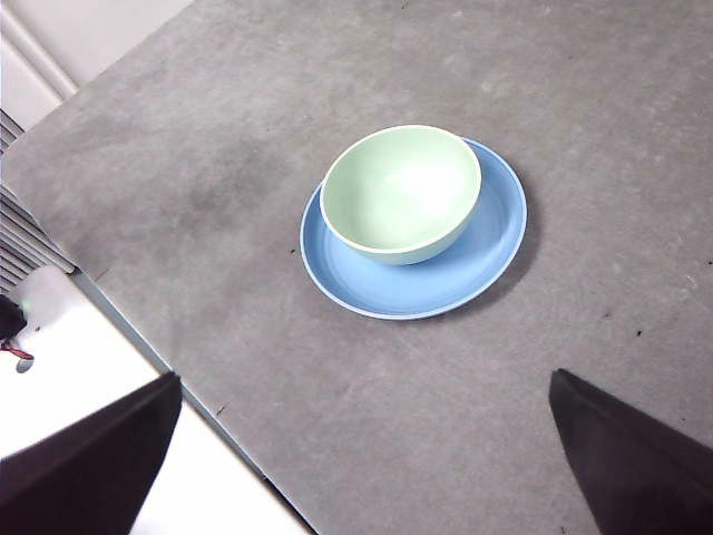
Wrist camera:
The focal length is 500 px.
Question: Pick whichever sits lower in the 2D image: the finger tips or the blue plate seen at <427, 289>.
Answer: The finger tips are lower in the 2D image.

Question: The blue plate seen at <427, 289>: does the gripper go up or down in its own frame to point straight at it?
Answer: The gripper should go down.

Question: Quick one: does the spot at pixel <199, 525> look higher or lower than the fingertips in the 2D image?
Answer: The spot at pixel <199, 525> is lower in the 2D image.

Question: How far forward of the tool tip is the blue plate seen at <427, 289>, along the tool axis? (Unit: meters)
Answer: 0.281 m ahead.

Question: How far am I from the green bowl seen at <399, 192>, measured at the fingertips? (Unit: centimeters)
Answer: Something like 36.5 cm.

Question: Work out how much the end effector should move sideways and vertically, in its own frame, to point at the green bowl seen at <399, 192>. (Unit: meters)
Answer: It's 0.032 m to the right and 0.034 m down.

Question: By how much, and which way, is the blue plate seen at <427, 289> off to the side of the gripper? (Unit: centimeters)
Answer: Close to 5.2 cm to the right.

